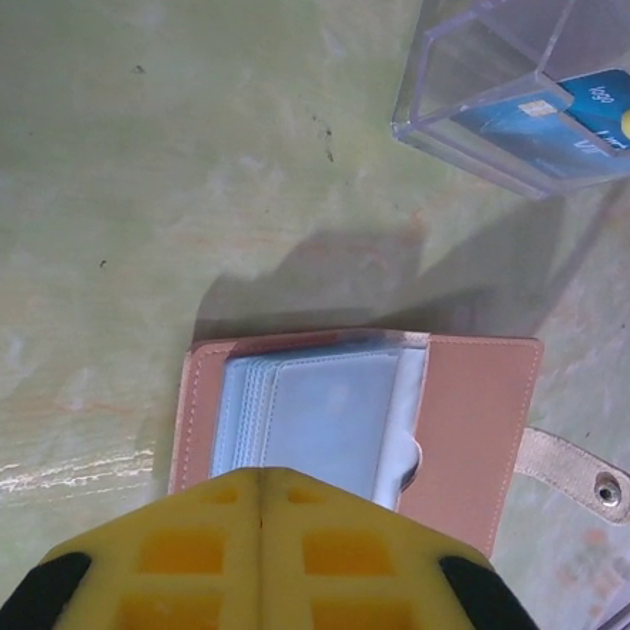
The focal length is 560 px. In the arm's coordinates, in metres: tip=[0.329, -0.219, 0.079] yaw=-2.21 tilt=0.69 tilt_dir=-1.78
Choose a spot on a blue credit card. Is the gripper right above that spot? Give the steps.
Blue credit card: pixel (605, 94)
Going straight down, the gripper lands at: (111, 351)
Offset right in the picture: about 0.141 m
Offset up in the picture: about 0.070 m
Picture right, in the arm's axes = (cos(yaw), sin(yaw)) = (cos(-2.21), sin(-2.21)) = (-0.597, -0.803)
Picture up, in the arm's axes = (-sin(yaw), cos(yaw)) = (0.803, -0.597)
Move = offset right * picture right + offset up * picture up = 0.141 * (-0.597, -0.803) + 0.070 * (0.803, -0.597) = (-0.028, -0.155) m
Goal = tip + move = (0.329, -0.219) + (-0.028, -0.155) = (0.301, -0.374) m
Distance to move = sqrt((-0.028)^2 + (-0.155)^2) = 0.158 m
Lined up (within 0.02 m)? 0.158 >= 0.02, so no
